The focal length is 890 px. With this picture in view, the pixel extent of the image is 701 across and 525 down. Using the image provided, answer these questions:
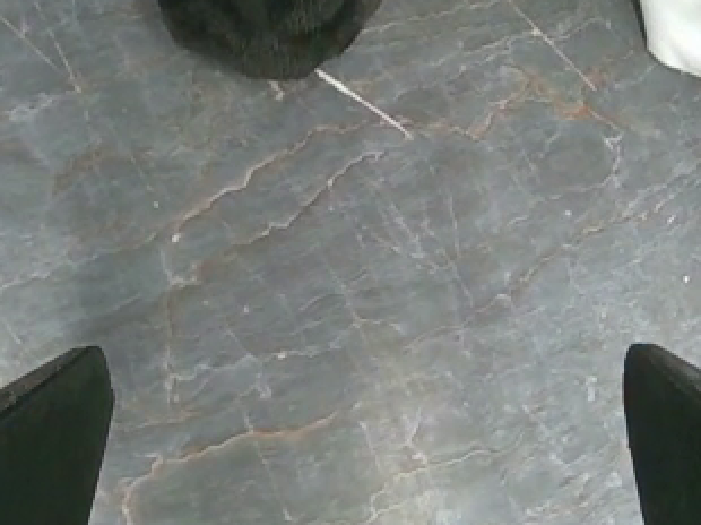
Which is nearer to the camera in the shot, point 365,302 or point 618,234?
point 365,302

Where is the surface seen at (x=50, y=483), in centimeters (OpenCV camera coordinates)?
(-4.1, 3.0, 12.2)

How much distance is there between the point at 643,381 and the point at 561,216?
9.50 inches

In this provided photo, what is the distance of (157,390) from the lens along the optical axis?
0.323 m

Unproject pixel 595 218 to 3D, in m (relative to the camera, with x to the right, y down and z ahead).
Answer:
(0.105, -0.019, 0.374)

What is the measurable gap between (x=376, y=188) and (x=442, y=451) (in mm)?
106

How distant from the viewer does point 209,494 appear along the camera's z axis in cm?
32.4

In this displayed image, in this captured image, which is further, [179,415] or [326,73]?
[326,73]

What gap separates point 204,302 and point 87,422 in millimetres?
193

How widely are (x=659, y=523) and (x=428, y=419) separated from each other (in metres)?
0.219

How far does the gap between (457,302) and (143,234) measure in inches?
4.93

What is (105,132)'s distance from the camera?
1.075 feet

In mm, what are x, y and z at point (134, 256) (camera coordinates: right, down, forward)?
(-79, -2, 326)

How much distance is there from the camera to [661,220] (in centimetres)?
38.2

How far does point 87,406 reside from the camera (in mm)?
138

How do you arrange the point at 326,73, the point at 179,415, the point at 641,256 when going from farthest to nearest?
the point at 641,256, the point at 326,73, the point at 179,415

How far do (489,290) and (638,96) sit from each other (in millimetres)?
114

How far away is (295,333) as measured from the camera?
1.106ft

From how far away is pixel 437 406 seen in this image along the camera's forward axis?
13.71 inches

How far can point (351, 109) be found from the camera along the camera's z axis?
1.155ft

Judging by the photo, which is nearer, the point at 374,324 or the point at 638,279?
the point at 374,324

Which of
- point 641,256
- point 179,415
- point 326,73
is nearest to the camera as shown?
point 179,415

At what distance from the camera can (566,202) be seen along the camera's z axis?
14.63 inches
